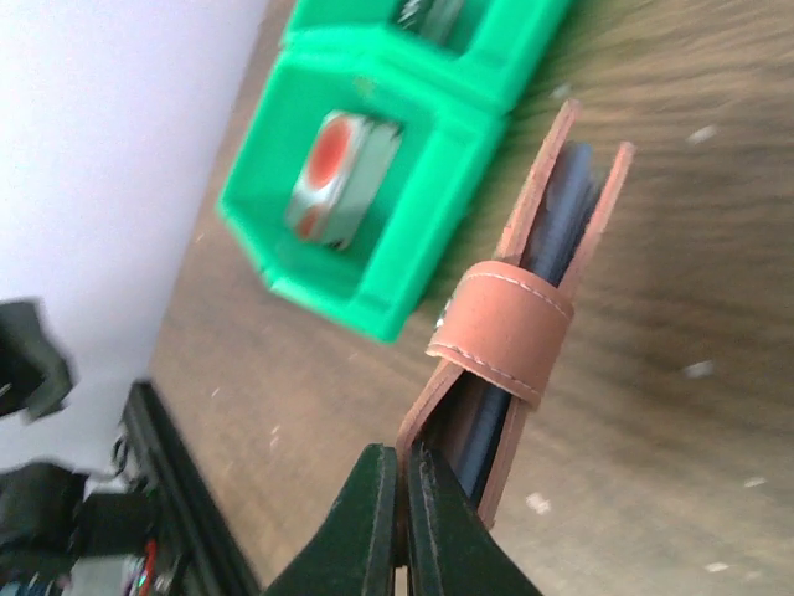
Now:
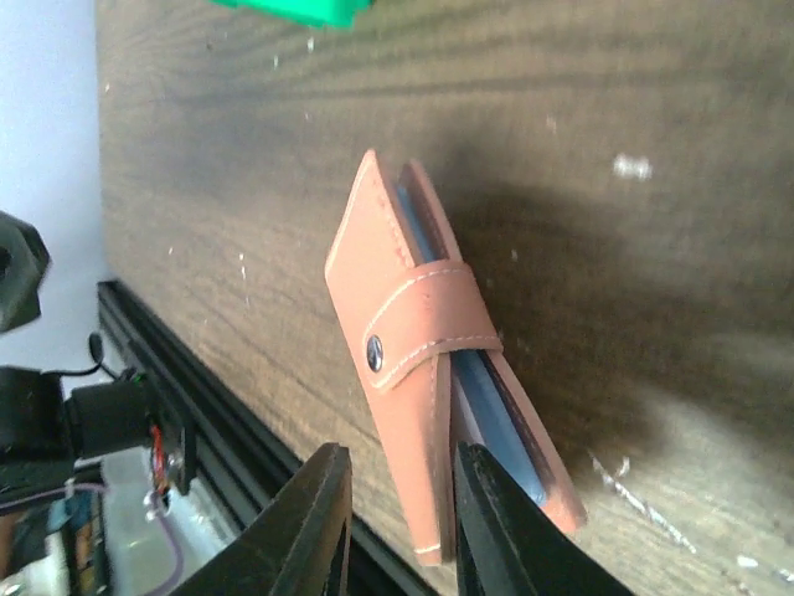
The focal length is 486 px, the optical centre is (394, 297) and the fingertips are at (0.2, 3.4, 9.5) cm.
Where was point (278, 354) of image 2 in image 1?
[286, 520]
